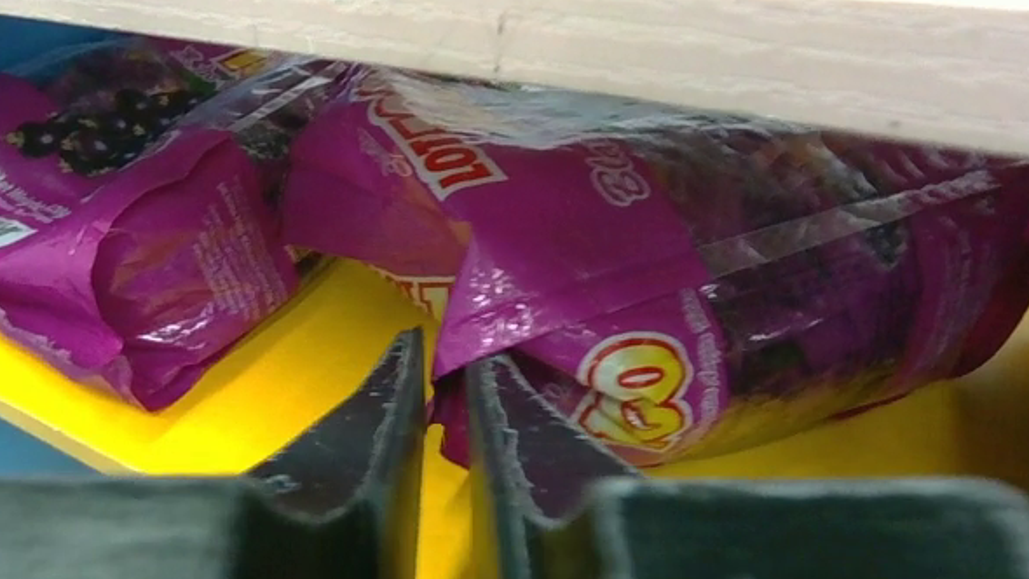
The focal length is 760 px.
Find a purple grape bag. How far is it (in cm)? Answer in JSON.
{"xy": [735, 274], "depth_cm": 14.0}
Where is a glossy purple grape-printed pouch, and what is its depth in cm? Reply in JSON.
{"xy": [119, 292], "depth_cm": 18.6}
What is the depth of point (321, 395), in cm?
20.8
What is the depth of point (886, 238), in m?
0.16
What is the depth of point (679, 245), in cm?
13.9
